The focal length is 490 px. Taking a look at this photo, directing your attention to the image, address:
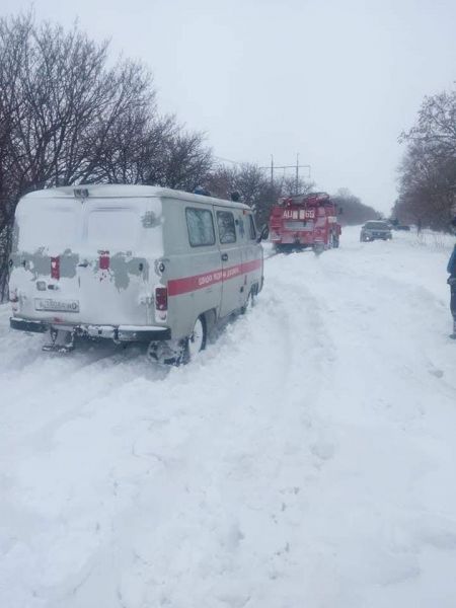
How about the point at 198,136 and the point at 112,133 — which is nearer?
the point at 112,133

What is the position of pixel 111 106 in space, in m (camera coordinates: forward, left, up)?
(14.45, 3.39, 5.76)

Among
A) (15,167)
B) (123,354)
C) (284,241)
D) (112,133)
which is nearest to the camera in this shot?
(123,354)

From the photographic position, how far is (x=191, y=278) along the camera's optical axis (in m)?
6.13

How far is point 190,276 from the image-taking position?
6.09 meters

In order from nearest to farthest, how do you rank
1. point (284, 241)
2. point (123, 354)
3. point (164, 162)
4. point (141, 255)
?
1. point (141, 255)
2. point (123, 354)
3. point (164, 162)
4. point (284, 241)

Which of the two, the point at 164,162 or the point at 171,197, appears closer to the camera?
the point at 171,197

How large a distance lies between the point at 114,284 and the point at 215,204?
2.44 meters

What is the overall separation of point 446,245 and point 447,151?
4635 millimetres

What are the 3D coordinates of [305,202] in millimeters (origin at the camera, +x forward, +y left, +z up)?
(22812, -3575, 4696)

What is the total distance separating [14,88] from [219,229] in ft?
25.6

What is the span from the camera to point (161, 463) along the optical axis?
379cm

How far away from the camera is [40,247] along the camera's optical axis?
19.5 feet

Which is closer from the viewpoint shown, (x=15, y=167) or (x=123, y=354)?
(x=123, y=354)

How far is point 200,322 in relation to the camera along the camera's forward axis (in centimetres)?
674

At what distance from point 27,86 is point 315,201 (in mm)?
13861

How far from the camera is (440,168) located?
2550cm

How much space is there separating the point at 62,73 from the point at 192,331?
9.91 meters

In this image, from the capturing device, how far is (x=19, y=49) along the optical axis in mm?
12227

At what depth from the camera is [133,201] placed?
5.62 meters

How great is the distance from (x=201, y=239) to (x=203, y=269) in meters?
0.43

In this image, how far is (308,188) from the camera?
55500 mm

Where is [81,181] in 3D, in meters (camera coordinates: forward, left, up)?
(13.85, 4.10, 3.42)
